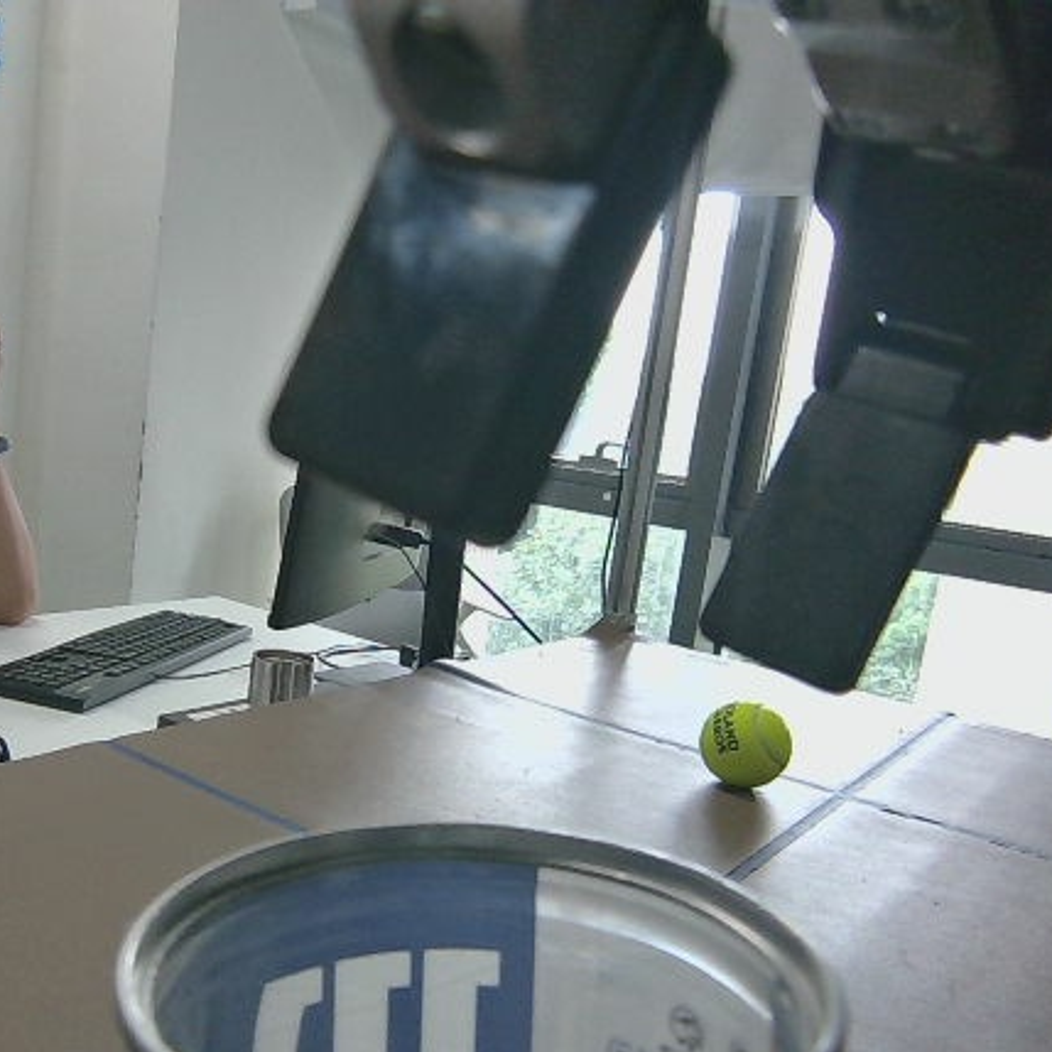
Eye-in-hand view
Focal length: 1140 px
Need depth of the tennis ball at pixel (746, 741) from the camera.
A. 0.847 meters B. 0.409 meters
A.
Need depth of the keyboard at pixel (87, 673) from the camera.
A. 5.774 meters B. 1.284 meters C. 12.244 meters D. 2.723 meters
B.
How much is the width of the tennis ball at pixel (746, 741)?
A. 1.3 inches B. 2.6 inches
B.
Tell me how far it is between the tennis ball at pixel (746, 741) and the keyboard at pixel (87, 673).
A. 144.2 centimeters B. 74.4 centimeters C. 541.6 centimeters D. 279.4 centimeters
B.
